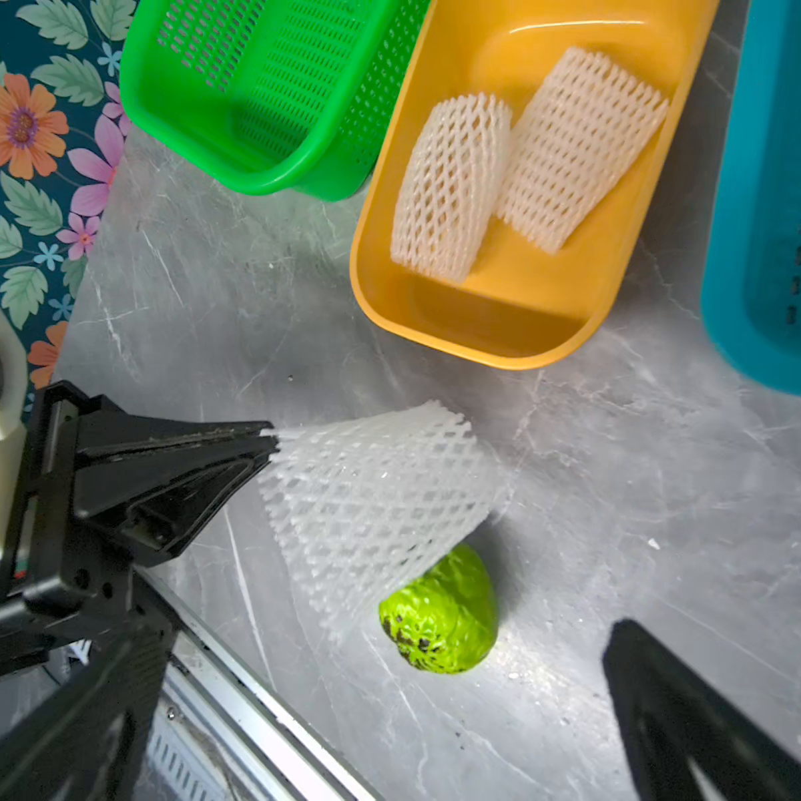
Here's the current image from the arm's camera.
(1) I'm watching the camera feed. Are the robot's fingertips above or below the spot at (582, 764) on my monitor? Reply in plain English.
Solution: In the image, the robot's fingertips are above the spot at (582, 764).
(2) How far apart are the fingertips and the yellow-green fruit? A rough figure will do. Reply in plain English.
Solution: Distance from the claw tips to the yellow-green fruit is estimated at 168 mm.
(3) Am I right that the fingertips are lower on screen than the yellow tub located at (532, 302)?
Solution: Yes.
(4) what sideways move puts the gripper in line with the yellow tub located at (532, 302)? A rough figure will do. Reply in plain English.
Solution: Laterally, the yellow tub lies away from the gripper tips by 106 mm to the right.
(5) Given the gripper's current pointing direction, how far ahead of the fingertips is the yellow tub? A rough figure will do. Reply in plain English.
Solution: For the fingertips to be even with the yellow tub, the arm must advance 233 mm.
